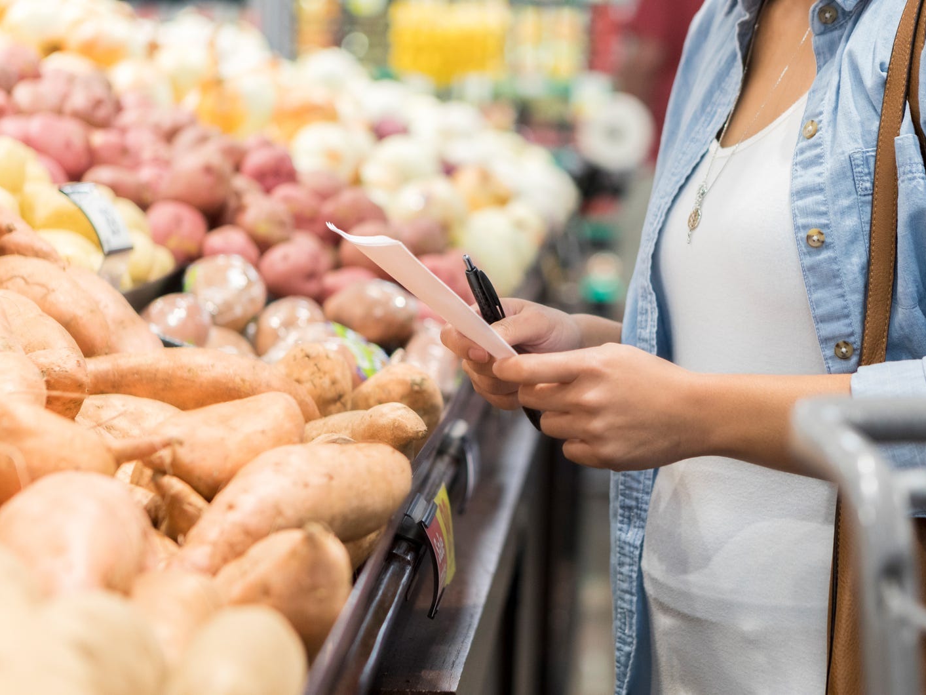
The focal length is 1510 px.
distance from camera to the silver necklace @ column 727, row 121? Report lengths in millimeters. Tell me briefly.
I'd estimate 1229mm.

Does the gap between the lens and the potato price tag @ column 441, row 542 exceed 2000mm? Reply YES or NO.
NO

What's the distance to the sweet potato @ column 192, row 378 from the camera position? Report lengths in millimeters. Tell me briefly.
It's 1114mm away.

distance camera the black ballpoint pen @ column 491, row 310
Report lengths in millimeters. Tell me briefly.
Depth: 1110mm.

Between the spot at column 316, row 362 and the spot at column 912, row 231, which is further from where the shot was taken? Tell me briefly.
The spot at column 316, row 362 is further away.

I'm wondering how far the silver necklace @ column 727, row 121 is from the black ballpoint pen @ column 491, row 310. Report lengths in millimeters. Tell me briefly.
~271mm

